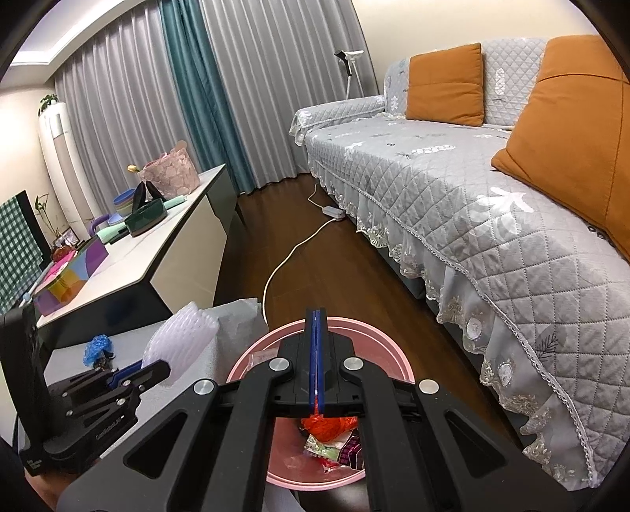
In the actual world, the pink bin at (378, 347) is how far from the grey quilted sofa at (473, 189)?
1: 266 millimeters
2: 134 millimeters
1
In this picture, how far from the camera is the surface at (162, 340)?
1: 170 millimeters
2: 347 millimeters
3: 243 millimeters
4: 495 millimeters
1
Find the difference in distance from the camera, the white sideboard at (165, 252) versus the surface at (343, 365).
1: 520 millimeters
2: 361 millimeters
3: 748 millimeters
2
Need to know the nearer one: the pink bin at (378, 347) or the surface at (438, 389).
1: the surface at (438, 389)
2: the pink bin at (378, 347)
1
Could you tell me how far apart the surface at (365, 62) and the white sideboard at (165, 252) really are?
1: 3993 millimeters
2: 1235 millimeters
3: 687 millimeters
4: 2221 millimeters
4
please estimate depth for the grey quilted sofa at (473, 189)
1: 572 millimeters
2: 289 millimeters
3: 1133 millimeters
2
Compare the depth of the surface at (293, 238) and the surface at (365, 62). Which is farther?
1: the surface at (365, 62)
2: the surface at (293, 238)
1
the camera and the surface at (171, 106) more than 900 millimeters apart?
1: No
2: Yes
2
